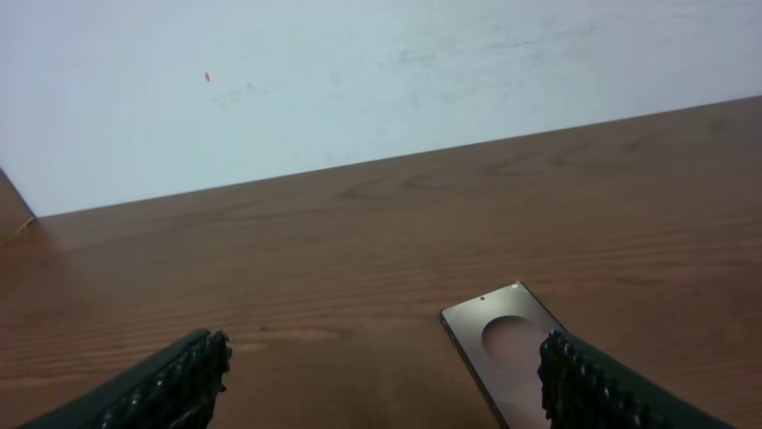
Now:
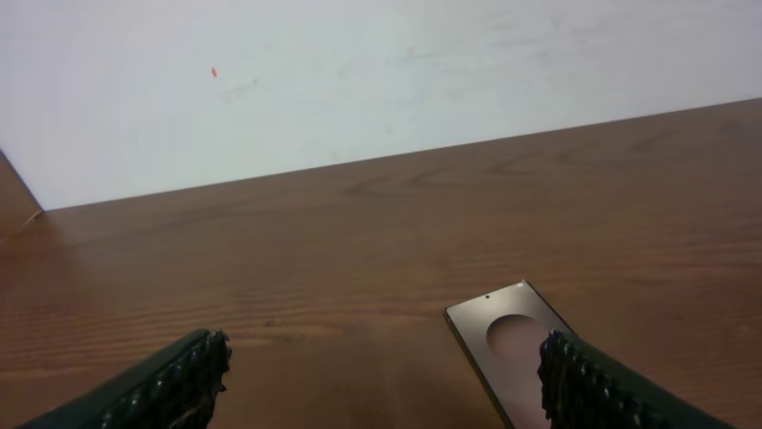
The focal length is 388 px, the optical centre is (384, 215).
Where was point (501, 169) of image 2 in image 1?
[495, 171]
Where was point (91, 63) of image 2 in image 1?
[83, 69]
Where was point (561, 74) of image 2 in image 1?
[553, 76]
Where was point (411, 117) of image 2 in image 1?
[405, 120]
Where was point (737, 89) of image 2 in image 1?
[727, 89]
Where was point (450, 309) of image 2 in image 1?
[445, 311]
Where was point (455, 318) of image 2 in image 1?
[450, 320]
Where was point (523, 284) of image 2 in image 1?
[517, 285]
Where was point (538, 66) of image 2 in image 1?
[531, 68]
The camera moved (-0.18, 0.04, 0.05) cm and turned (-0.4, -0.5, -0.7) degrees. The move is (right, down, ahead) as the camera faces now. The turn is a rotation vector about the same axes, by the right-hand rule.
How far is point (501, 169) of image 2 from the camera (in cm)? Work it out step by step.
Same point in image 1: (495, 171)
Lens distortion: small
Corrected for the turn = (495, 171) rotated by (0.4, 0.5, 0.7) degrees = (499, 170)
Shift in x = 499 − 501 = -2 px, too small to triangulate
Depth ≈ 52.2 cm
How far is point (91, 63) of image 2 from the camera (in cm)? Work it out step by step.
Same point in image 1: (83, 69)
Lens distortion: small
Corrected for the turn = (83, 69) rotated by (0.4, 0.5, 0.7) degrees = (89, 63)
Shift in x = 89 − 91 = -2 px, too small to triangulate
Depth ≈ 52.3 cm
